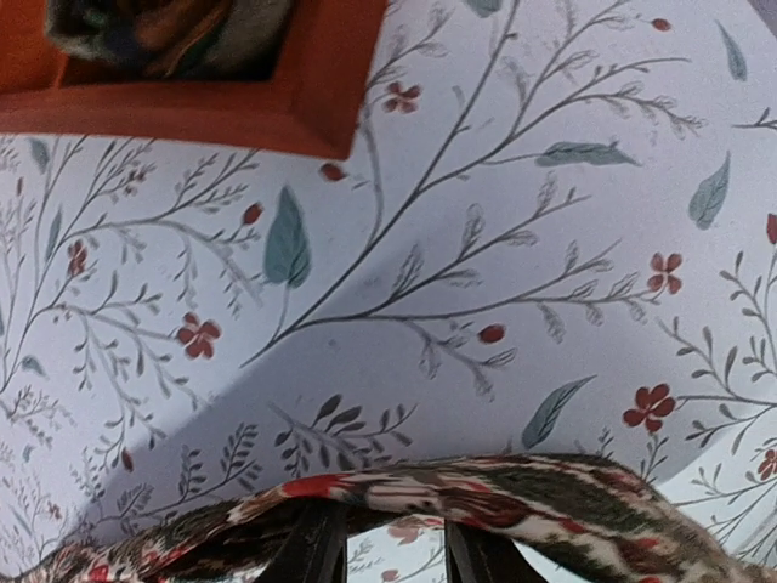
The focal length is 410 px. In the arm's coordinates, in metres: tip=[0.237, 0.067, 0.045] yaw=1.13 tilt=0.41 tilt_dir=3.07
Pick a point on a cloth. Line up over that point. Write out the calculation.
Cloth: at (158, 39)
Spot straight below the gripper: (413, 439)
Gap right in the image ≈ -0.047 m
Gap up in the image ≈ 0.109 m
Image right, in the arm's axes = (cos(yaw), sin(yaw)) = (cos(1.13), sin(1.13)) = (0.427, 0.904)
Image up, in the arm's axes = (-sin(yaw), cos(yaw)) = (-0.904, 0.427)
Move = gap right × image right + gap up × image up = -0.047 × (0.427, 0.904) + 0.109 × (-0.904, 0.427) = (-0.119, 0.004) m
Goal = tip + move = (0.237, 0.067) + (-0.119, 0.004) = (0.118, 0.071) m
Length of the move = √((-0.119)² + 0.004²) = 0.119 m
Lined up already (within 0.02 m)? 0.119 ≥ 0.02, so no
